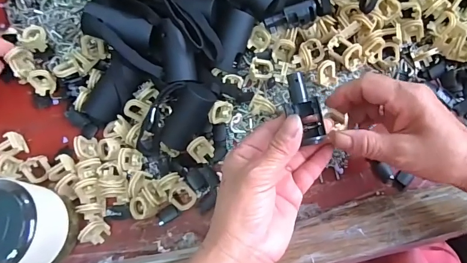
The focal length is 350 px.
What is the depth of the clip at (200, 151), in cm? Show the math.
Endpoints: (190, 142), (209, 161)
Physical span ≈ 2.6 cm
Apparent span = √((209 − 190)² + (161 − 142)²) = 27 px
Distance from the camera = focal length × physical span / apparent span = 350 × 2.6 / 27 = 33.7 cm
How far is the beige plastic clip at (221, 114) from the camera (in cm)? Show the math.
Endpoints: (209, 112), (233, 112)
Physical span ≈ 2.4 cm
Apparent span = 233 − 209 = 24 px
Distance from the camera = focal length × physical span / apparent span = 350 × 2.4 / 24 = 35.0 cm
